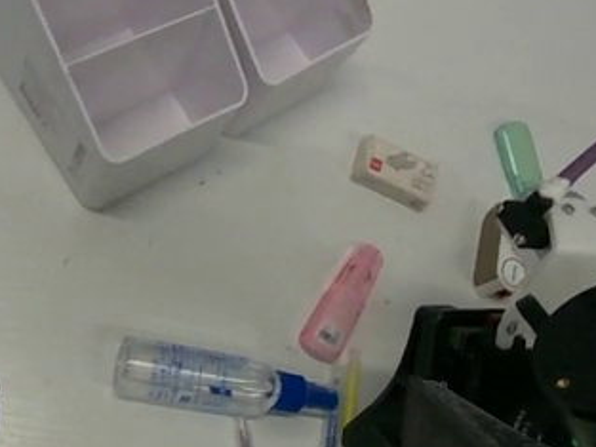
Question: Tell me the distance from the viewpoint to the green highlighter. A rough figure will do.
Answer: The depth is 54 cm.

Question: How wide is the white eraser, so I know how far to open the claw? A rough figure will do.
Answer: I'd estimate 3 cm.

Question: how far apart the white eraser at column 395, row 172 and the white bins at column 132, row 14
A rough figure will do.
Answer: It's about 20 cm.

